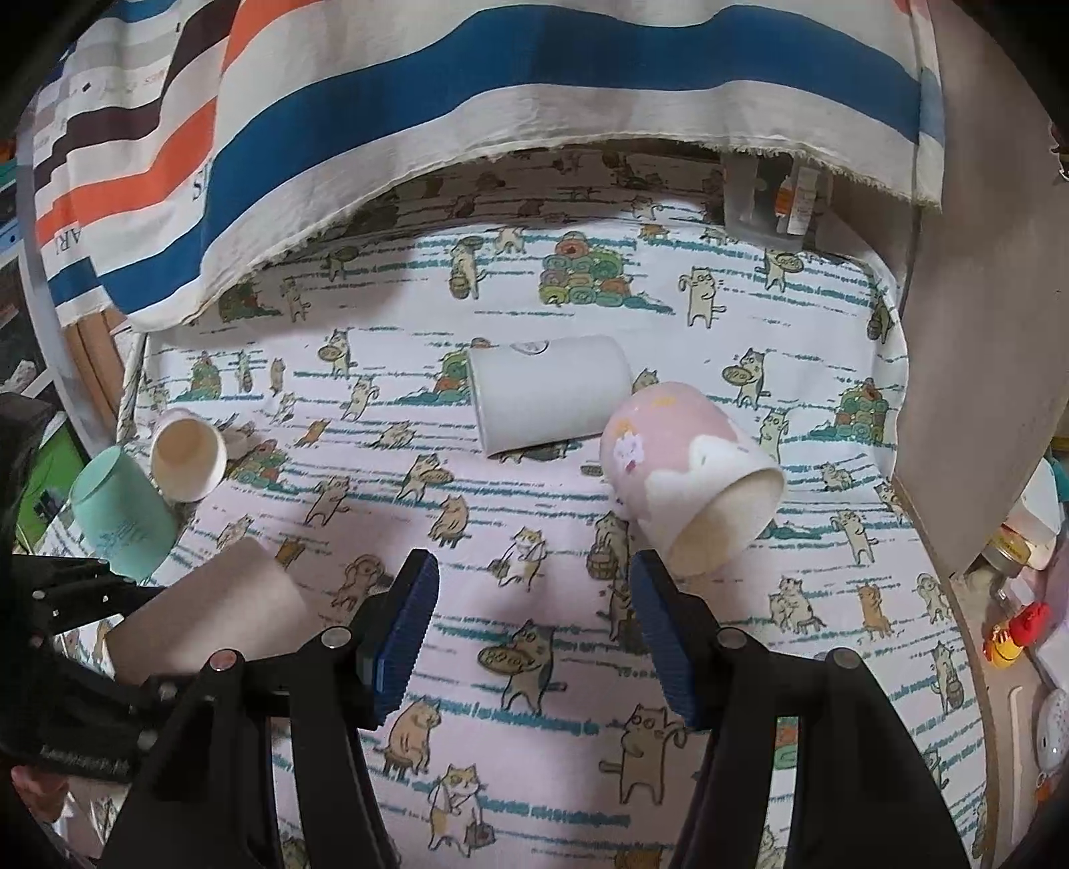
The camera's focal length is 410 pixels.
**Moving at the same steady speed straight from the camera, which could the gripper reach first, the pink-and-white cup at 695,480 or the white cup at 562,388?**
The pink-and-white cup.

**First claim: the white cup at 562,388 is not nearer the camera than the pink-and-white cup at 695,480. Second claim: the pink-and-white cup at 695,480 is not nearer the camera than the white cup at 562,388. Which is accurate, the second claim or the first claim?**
The first claim.

